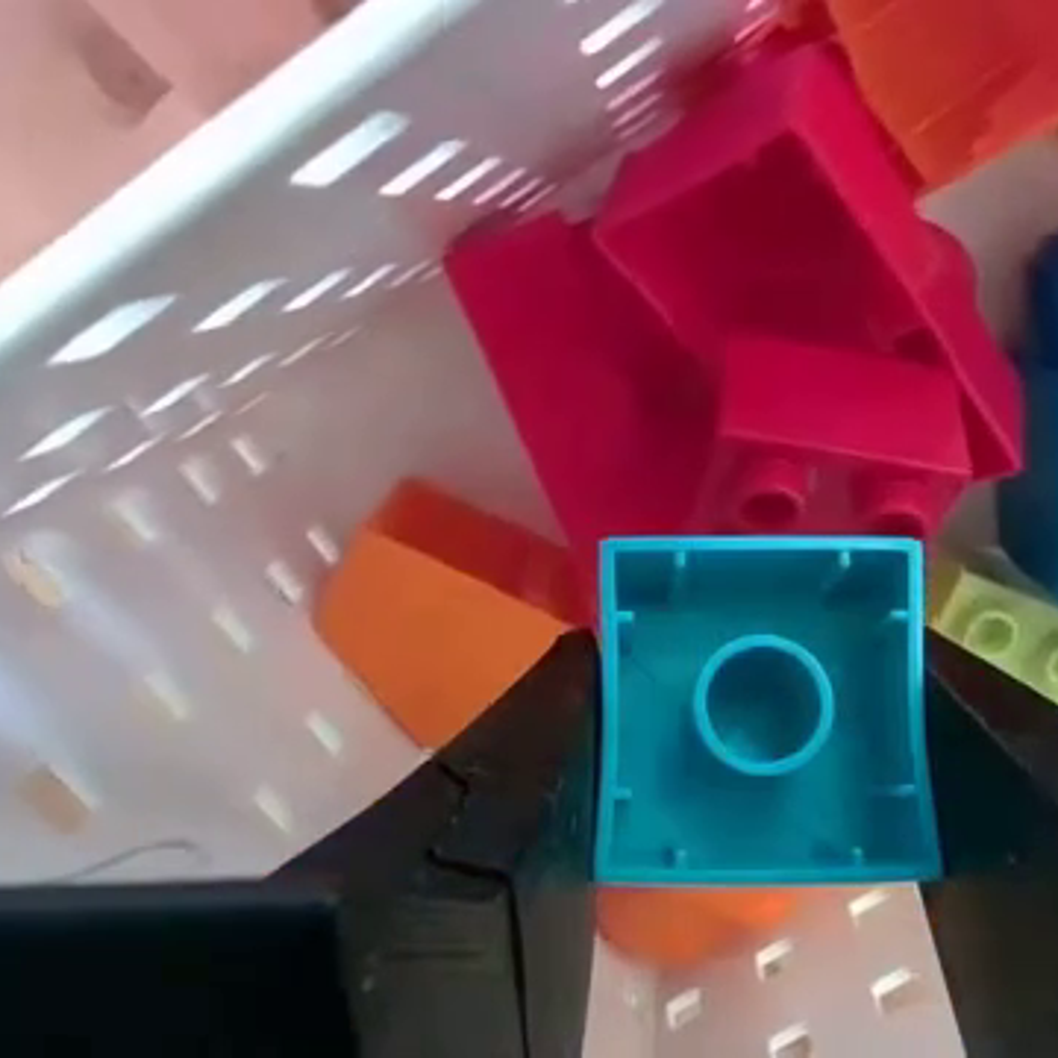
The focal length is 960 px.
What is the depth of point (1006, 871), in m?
0.07
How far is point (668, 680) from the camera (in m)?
0.10
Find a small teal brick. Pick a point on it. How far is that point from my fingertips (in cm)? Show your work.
Where the fingertips would meet: pixel (767, 691), depth ≈ 10.9 cm
Small teal brick: pixel (762, 709), depth ≈ 9.4 cm
Ahead = object depth − fingertip depth = 9.4 − 10.9 = -1.5 cm
Right of the fingertips ≈ -0.2 cm
Down from the fingertips ≈ -0.1 cm
Distance = √(ahead² + right² + down²) = √((-1.5)² + (-0.2)² + (-0.1)²) = 1.5 cm
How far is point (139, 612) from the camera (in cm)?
12.3
